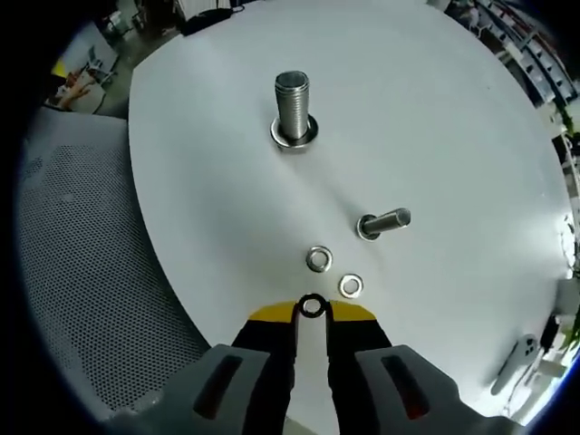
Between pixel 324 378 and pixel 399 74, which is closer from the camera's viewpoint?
pixel 324 378

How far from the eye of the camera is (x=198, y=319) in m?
0.131

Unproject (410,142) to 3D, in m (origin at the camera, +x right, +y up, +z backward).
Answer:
(0.102, 0.072, -0.152)

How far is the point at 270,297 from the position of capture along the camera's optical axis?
0.441 ft

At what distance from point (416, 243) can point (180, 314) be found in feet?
0.707

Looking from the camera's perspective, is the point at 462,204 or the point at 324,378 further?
the point at 462,204

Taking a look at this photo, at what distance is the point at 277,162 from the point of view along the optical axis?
148mm

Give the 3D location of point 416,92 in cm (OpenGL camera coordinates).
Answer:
(13.4, 15.0, -16.3)

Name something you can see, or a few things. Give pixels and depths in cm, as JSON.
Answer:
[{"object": "small bolt", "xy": [382, 222], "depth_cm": 9.9}, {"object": "dark washer", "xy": [312, 305], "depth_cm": 12.5}, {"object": "white table", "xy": [435, 109], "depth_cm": 16.0}, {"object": "stud", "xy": [291, 107], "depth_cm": 10.0}]

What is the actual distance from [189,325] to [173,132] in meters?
0.193

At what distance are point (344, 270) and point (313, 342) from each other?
0.211ft

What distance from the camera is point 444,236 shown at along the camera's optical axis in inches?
5.53

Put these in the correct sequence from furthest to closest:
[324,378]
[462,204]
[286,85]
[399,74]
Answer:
[399,74]
[462,204]
[324,378]
[286,85]

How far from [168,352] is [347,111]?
286 mm

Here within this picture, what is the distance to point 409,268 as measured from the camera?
13.7 cm

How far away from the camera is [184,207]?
14.3cm

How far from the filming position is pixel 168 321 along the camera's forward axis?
0.129 metres

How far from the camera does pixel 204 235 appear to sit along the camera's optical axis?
0.460 feet
